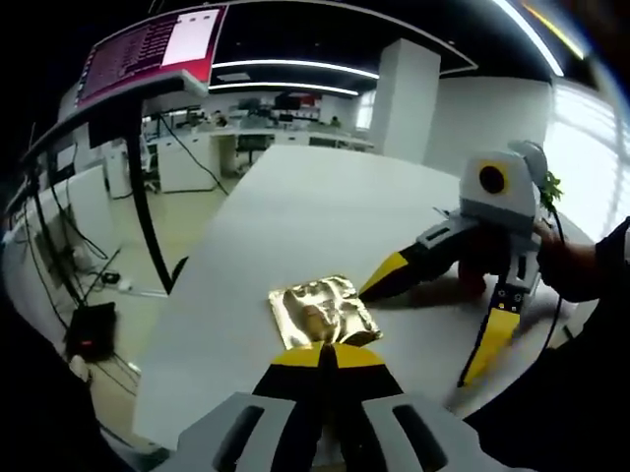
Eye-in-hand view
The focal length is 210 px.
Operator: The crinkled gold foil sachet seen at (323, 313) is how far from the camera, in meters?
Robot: 0.146 m
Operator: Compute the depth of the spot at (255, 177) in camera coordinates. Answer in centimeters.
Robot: 40.6 cm
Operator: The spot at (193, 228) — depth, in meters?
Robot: 1.597 m
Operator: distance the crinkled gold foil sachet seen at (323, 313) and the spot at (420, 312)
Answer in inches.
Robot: 3.3 in
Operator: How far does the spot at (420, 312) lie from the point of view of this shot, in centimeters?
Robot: 15.8 cm
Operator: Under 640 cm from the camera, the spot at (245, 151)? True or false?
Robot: true
